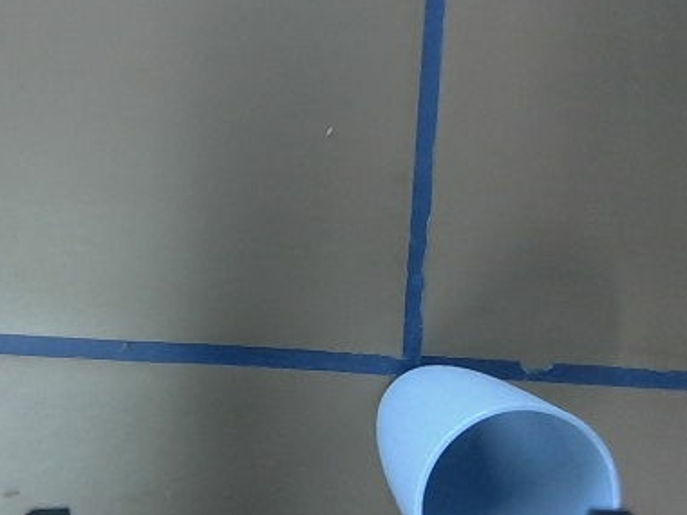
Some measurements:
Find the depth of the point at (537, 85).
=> 42 cm
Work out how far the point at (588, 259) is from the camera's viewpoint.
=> 43 cm
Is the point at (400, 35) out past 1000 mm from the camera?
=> no
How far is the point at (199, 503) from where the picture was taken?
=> 41 cm
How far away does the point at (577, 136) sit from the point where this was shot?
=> 42 cm
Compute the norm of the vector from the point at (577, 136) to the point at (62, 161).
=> 25 cm
